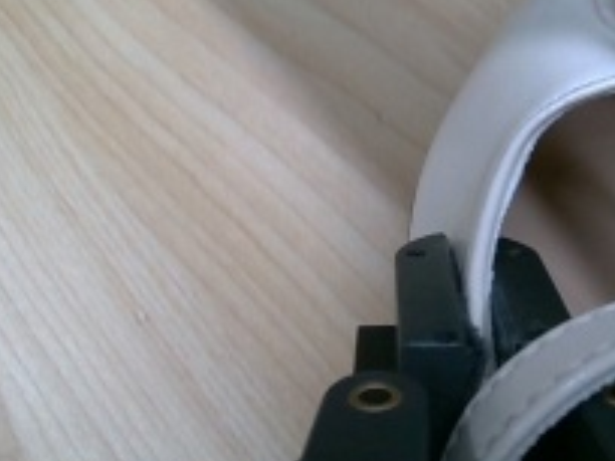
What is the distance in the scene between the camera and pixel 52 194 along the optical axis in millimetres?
166

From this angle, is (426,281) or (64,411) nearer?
(426,281)

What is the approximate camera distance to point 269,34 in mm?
173

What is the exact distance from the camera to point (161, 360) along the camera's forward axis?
0.504ft

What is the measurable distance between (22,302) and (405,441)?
121mm

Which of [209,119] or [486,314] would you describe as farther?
[209,119]

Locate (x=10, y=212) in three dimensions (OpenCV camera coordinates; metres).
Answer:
(-0.068, -0.004, 0.165)

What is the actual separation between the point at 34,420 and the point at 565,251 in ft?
0.417

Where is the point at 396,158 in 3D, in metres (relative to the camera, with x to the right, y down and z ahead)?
(0.022, -0.018, 0.163)

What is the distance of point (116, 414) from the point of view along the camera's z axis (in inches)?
5.95

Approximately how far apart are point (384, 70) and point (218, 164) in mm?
48

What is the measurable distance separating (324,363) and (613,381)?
90 millimetres

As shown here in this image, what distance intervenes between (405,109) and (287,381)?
0.073 meters

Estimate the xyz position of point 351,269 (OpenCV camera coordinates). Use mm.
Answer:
(11, 9, 156)

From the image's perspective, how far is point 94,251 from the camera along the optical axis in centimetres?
16.1

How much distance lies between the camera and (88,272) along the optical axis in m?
0.160

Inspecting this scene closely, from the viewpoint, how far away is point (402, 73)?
0.169 meters

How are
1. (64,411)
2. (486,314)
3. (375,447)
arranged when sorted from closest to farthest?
(375,447) → (486,314) → (64,411)

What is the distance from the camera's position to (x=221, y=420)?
0.490 feet

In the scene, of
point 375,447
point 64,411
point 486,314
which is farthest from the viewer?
point 64,411

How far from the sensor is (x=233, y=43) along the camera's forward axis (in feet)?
0.569

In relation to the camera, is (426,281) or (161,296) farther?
(161,296)

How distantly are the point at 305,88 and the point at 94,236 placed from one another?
62 mm
